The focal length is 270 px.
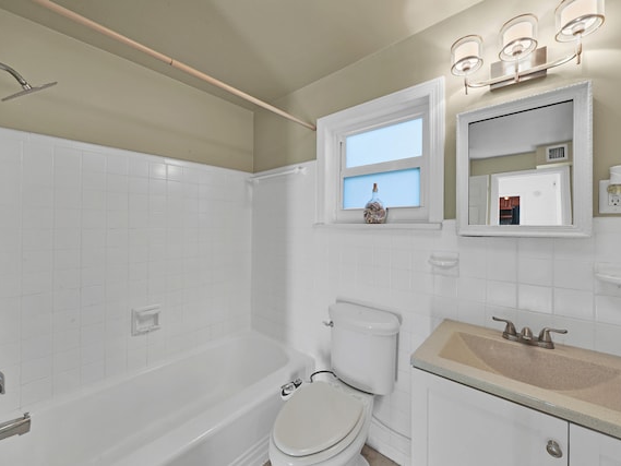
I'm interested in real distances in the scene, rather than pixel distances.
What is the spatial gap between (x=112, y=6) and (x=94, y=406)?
2.11 meters

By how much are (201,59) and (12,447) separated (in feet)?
7.36

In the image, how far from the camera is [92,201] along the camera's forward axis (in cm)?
156

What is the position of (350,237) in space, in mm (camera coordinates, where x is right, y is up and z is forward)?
(263, -28, 1745)

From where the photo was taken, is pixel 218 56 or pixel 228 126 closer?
pixel 218 56

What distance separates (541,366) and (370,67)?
1737mm

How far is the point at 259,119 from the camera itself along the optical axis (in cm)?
237

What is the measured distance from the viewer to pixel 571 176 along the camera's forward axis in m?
1.04

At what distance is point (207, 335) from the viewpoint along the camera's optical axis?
2102 millimetres

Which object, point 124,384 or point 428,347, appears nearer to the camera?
point 428,347

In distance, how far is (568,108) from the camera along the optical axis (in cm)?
105

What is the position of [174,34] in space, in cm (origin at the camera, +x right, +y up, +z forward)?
(-77, 112, 151)

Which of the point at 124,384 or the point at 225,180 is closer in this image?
the point at 124,384

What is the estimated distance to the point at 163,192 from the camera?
73.0 inches

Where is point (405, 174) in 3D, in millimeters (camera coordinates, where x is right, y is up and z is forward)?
(578, 358, 1634)

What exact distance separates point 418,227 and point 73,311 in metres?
1.96

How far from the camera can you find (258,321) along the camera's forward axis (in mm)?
2320

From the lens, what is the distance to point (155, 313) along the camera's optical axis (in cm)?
180

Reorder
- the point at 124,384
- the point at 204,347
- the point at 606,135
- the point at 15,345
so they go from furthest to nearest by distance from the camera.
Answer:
the point at 204,347, the point at 124,384, the point at 15,345, the point at 606,135

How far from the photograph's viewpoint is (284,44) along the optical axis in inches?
62.4

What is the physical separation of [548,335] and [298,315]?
1.42 metres

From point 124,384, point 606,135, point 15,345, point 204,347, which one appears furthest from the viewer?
point 204,347

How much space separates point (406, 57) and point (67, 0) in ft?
5.64
